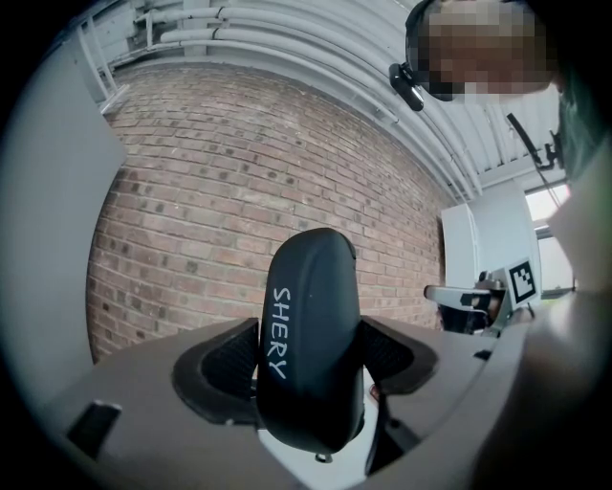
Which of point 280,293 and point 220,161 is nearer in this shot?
point 280,293

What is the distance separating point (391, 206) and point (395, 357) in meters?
0.950

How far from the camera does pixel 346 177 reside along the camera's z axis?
0.705m

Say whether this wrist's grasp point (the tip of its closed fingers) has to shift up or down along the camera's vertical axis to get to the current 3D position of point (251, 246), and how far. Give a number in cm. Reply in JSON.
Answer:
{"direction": "up", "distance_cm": 5.0}

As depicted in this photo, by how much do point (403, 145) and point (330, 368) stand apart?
1.721 meters

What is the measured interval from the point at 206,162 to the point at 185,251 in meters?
0.353

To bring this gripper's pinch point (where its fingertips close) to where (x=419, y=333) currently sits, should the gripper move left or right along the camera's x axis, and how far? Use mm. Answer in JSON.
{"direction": "right", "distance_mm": 58}

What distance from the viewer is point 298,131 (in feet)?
2.085

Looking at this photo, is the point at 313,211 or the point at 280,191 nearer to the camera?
the point at 280,191

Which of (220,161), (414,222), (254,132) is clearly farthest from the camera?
(414,222)

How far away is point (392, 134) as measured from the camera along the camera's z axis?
104.9cm

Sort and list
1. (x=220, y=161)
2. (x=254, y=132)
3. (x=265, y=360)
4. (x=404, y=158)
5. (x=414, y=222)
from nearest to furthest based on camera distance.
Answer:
1. (x=265, y=360)
2. (x=220, y=161)
3. (x=254, y=132)
4. (x=414, y=222)
5. (x=404, y=158)

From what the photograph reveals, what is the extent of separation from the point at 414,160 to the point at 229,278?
1794mm

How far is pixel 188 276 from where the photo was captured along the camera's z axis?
39.2 centimetres

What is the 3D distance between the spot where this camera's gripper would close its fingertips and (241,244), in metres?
0.441

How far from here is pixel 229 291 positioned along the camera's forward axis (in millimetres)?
438

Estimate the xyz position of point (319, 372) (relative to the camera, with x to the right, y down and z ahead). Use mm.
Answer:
(8, 84, 77)

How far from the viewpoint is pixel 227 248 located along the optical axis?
0.454 metres

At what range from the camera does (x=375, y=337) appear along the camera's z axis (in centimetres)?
8.3

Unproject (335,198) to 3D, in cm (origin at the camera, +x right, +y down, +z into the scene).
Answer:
(12.7, -22.2, 65.5)

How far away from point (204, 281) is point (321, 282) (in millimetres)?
483

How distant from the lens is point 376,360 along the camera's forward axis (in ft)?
0.254

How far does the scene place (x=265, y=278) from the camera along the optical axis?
0.491m

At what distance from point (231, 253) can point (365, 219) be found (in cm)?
63.6

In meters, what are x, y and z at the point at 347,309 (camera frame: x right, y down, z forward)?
(0.028, 0.045, 0.094)

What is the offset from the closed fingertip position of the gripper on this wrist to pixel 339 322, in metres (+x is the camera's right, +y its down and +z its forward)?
(0.013, -0.001, -0.021)
